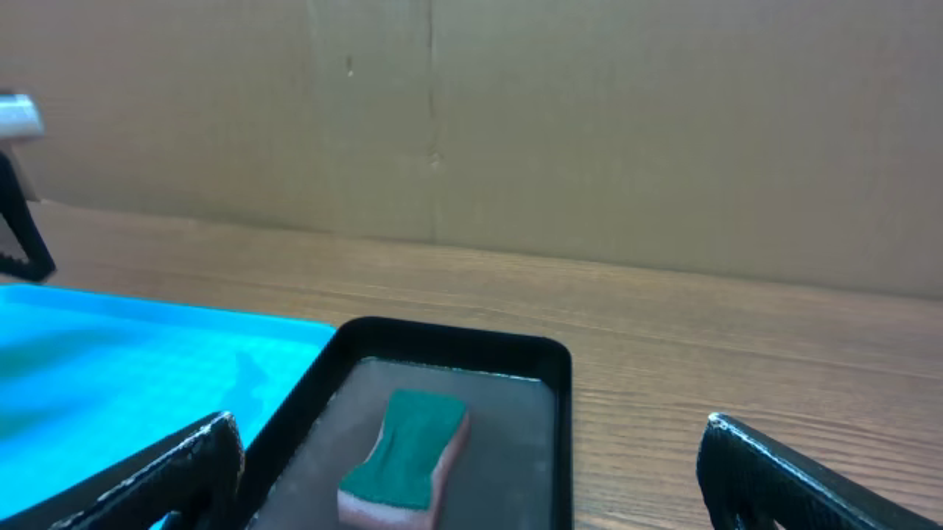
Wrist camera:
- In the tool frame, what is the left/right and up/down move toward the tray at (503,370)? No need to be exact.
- right: 3 centimeters, down: 17 centimeters
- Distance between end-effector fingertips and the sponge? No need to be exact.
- 19 centimeters
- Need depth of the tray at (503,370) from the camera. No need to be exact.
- 40 centimeters
